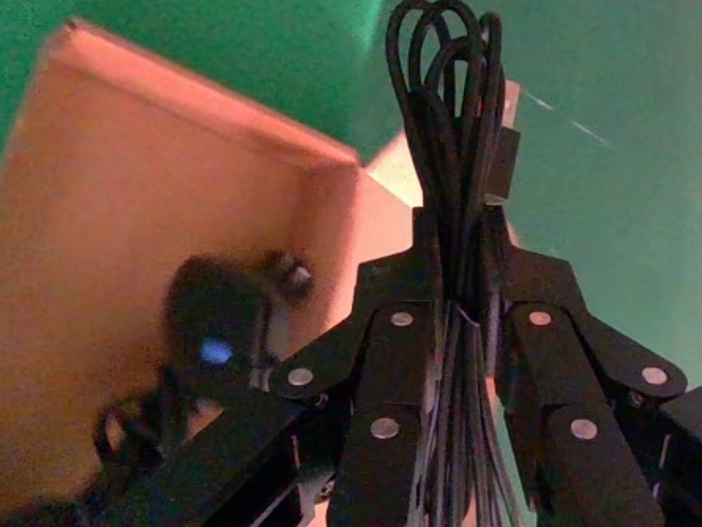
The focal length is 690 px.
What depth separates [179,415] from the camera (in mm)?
340

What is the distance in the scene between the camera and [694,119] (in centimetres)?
203.1

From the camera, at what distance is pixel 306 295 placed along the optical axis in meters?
0.398

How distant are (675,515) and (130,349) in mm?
327

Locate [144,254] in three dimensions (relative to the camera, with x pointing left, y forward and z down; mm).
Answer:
(110, 382, -5)

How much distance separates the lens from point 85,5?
0.372m

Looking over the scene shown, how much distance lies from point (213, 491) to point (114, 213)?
31.1 centimetres

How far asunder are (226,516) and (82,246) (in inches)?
11.94

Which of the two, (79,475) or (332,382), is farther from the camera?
(79,475)

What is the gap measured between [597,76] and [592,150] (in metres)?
0.205

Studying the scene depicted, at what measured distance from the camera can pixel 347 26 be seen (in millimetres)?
474

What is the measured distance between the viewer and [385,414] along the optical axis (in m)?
0.092

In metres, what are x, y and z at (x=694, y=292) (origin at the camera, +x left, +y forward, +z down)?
(-1.037, 1.986, 0.090)

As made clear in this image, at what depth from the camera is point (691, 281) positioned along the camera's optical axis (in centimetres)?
197.4

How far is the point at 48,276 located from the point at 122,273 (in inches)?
1.41

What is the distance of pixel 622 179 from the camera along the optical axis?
180.2cm

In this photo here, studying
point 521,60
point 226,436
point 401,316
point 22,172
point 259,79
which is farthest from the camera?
point 521,60

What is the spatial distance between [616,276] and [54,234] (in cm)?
165.6

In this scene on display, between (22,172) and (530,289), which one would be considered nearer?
(530,289)

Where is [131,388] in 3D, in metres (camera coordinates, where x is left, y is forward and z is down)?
(0.114, 0.378, 0.065)

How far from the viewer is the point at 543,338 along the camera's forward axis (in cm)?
10.5

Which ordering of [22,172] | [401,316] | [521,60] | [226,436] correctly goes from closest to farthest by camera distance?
[226,436]
[401,316]
[22,172]
[521,60]

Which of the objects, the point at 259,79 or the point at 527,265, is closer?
the point at 527,265
